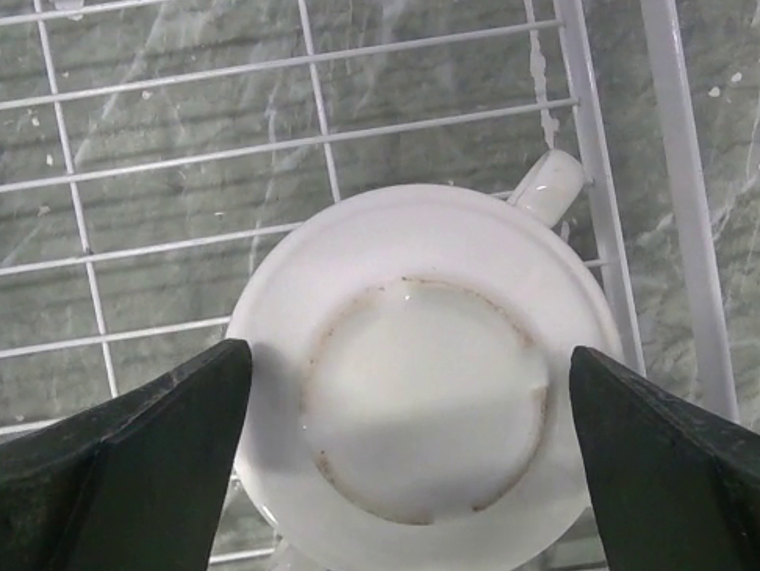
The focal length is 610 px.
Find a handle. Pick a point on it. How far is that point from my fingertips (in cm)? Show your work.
Where the fingertips would meet: at (419, 356), depth ≈ 14.9 cm
Handle: at (552, 182), depth ≈ 16.5 cm
Ahead = object depth - fingertip depth = 16.5 - 14.9 = 1.6 cm
Right of the fingertips ≈ 3.6 cm
Down from the fingertips ≈ -4.5 cm
Straight-line distance = √(ahead² + right² + down²) = √(1.6² + 3.6² + (-4.5)²) = 6.0 cm
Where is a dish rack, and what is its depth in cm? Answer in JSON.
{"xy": [25, 169], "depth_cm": 24.1}
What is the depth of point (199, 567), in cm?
11.7
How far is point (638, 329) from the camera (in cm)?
24.6
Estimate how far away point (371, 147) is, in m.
0.243
